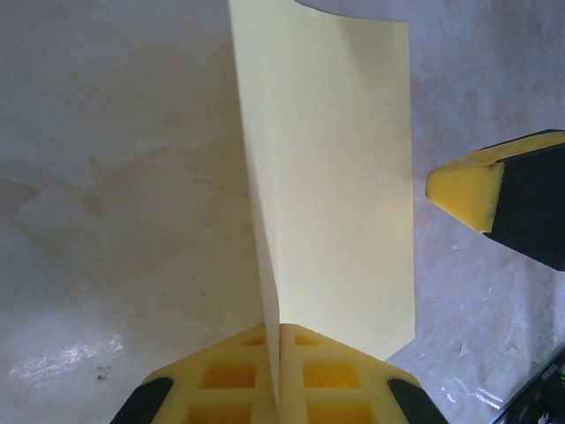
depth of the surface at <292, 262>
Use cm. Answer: 16.2cm
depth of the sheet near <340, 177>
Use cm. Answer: 17.2cm
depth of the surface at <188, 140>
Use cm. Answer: 12.5cm
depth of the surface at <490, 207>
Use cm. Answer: 15.4cm
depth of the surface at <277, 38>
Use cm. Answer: 14.0cm
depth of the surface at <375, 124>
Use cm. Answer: 18.2cm
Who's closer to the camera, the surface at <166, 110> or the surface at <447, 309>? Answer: the surface at <166, 110>
